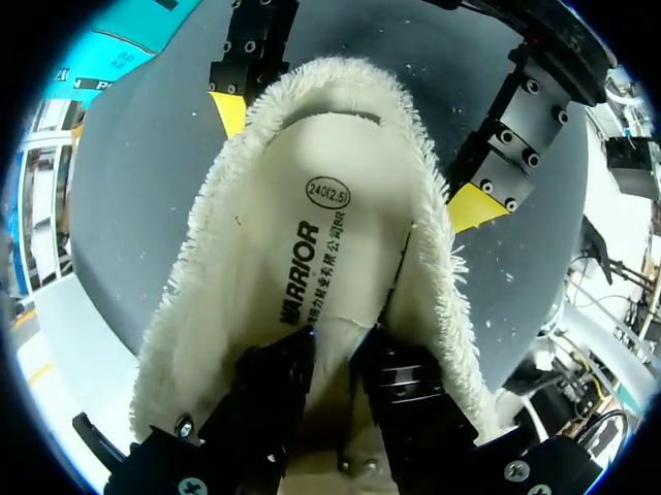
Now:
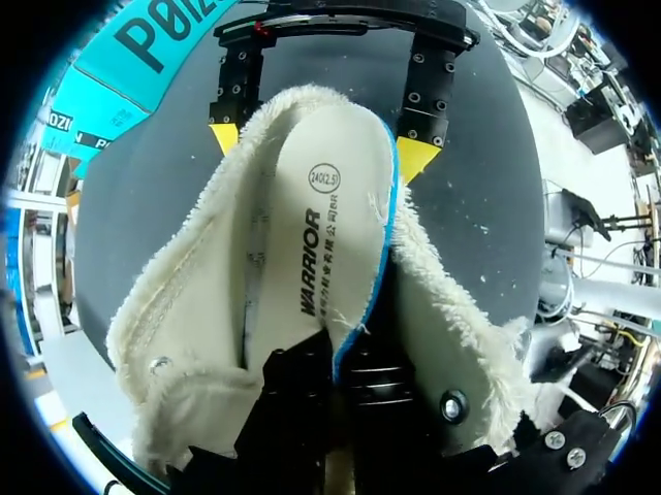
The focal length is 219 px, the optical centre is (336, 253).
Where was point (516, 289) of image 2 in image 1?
[514, 337]
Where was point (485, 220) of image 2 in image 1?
[514, 267]
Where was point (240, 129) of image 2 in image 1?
[247, 107]
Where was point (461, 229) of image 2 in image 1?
[487, 272]
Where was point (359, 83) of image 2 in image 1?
[422, 60]
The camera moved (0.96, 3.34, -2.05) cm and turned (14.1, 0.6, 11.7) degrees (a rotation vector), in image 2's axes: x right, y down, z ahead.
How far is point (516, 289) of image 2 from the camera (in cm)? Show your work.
Same point in image 1: (514, 337)
Lens distortion: too large to triangulate
Depth ≈ 11.9 cm
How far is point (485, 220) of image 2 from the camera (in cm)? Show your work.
Same point in image 1: (514, 267)
Lens distortion: too large to triangulate
Depth ≈ 12.0 cm
